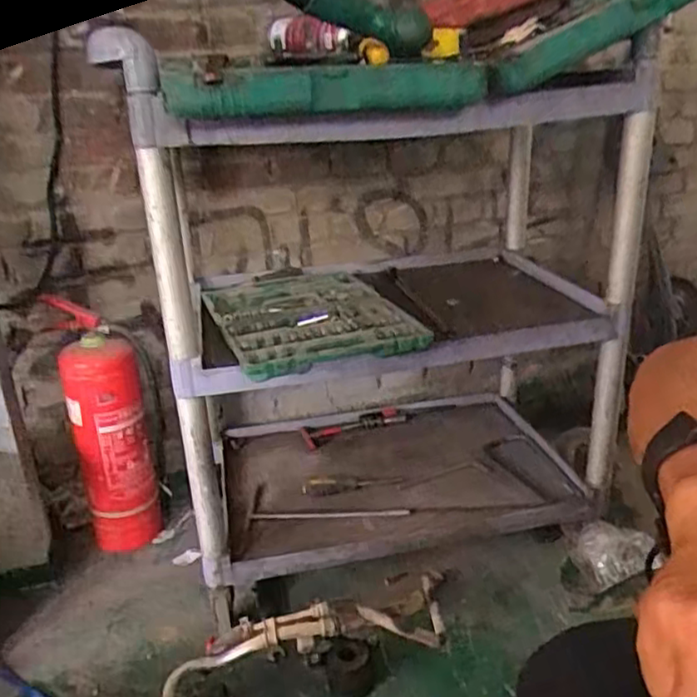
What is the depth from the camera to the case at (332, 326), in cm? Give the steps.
Edges: (202, 292), (432, 342)
Physical span parallel to the image plane ~ 36.4 cm
Span in pixels = sqrt((432 - 202)**2 + (342 - 292)**2) = 235 px
Focal length ~ 660 px
Depth = focal length * physical span / span in pixels = 660 * 36.4 / 235 = 102.2 cm
